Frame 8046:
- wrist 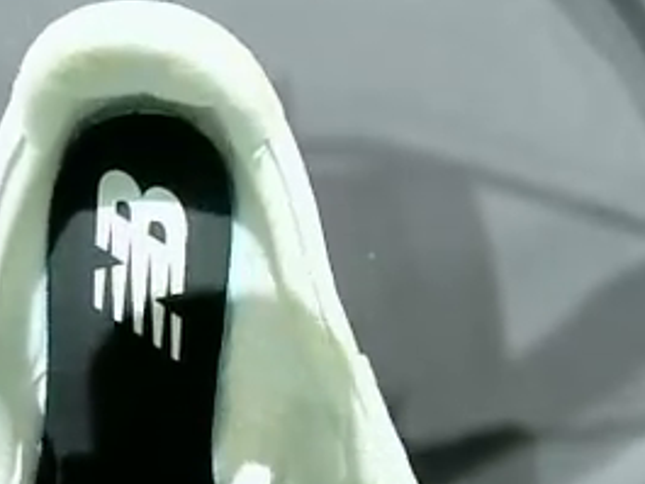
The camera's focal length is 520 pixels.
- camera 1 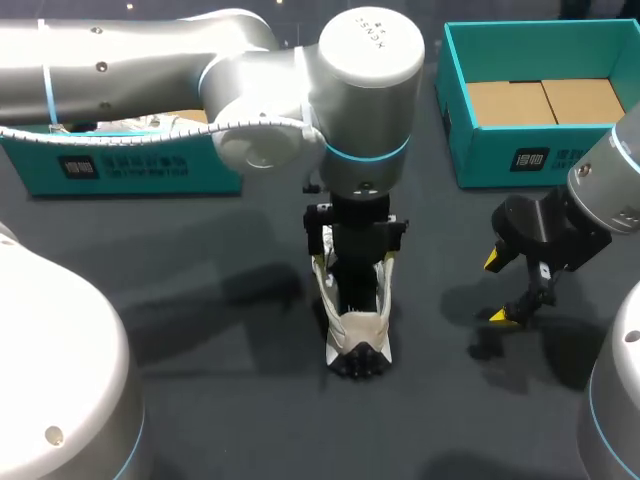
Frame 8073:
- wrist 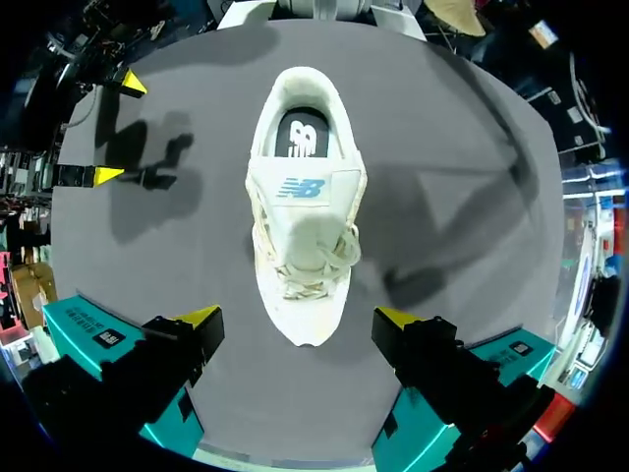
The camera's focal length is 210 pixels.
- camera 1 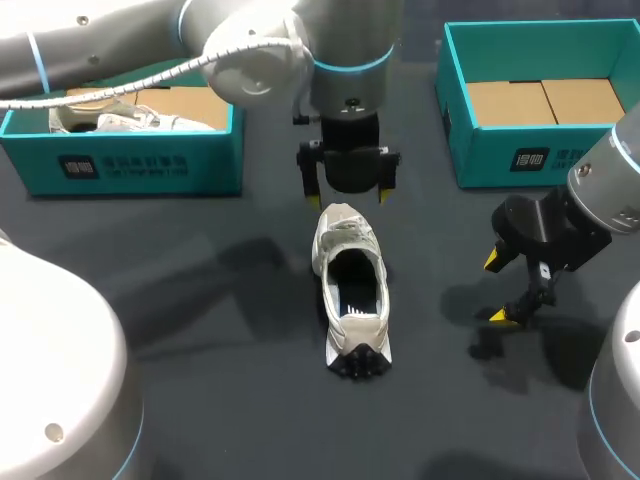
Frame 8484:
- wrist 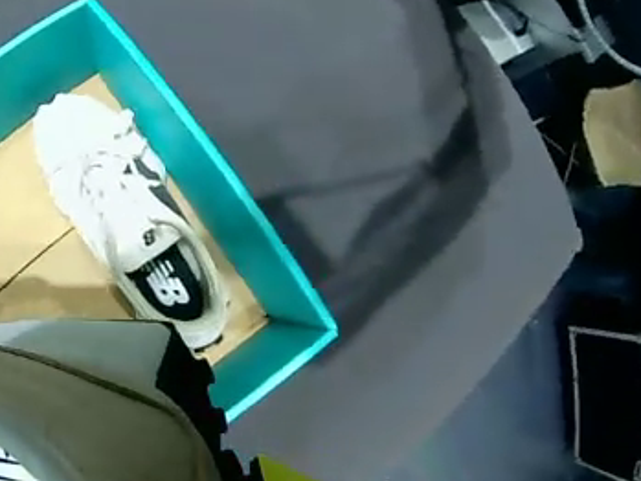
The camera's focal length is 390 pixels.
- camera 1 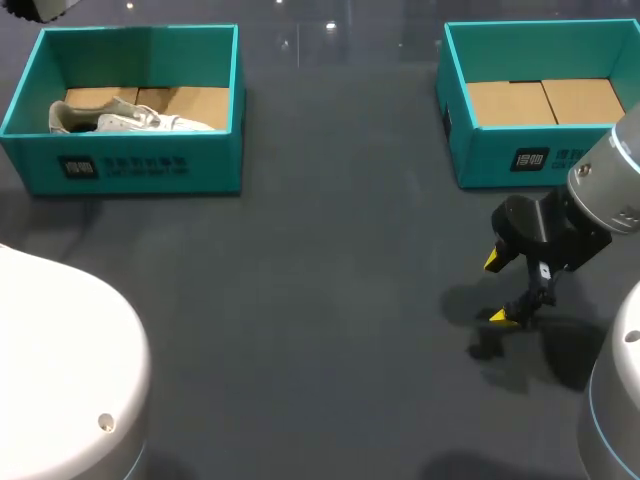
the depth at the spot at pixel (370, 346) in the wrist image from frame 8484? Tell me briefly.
I'd say 476 mm.
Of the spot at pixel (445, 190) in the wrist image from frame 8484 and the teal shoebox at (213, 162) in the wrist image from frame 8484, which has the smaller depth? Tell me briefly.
That would be the teal shoebox at (213, 162) in the wrist image from frame 8484.
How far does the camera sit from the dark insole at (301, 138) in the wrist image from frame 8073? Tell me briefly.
Approximately 212 mm.
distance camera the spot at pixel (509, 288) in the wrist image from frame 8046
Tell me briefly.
It's about 246 mm away.
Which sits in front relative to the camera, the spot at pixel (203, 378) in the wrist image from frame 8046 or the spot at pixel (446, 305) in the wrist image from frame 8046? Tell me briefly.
The spot at pixel (203, 378) in the wrist image from frame 8046 is nearer the lens.
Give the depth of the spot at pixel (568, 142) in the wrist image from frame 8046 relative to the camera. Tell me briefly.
I'd estimate 273 mm.
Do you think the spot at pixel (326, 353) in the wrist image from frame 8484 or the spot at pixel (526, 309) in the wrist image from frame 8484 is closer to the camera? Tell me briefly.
Should be the spot at pixel (326, 353) in the wrist image from frame 8484.
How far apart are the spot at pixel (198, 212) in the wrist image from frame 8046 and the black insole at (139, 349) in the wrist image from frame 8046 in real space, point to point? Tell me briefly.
About 48 mm.
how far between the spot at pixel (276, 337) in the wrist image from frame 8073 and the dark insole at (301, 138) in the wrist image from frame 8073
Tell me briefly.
Roughly 257 mm in a straight line.
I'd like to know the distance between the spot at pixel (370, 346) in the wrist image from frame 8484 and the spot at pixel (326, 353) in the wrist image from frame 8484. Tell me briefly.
Around 62 mm, point to point.
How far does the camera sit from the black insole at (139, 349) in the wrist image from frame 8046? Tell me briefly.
I'd say 153 mm.
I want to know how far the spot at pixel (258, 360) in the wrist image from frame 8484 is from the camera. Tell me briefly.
The spot at pixel (258, 360) in the wrist image from frame 8484 sits about 333 mm away.
